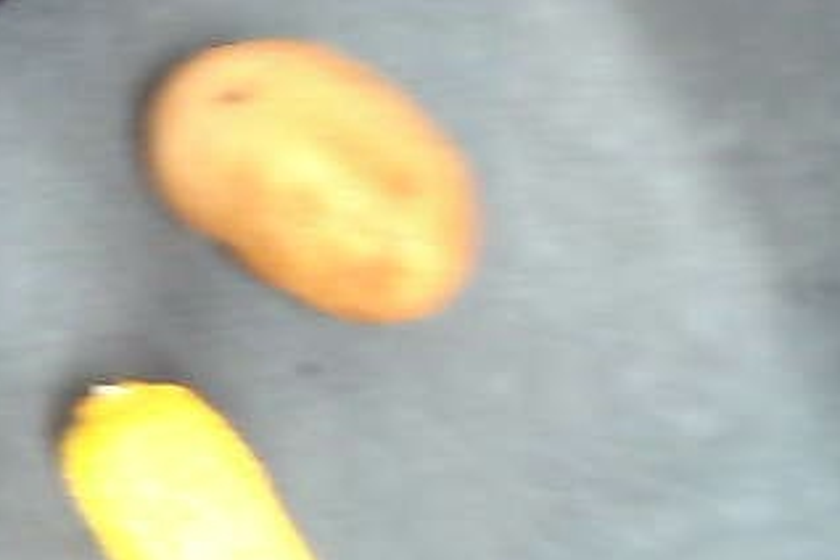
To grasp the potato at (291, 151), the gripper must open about 61 mm.
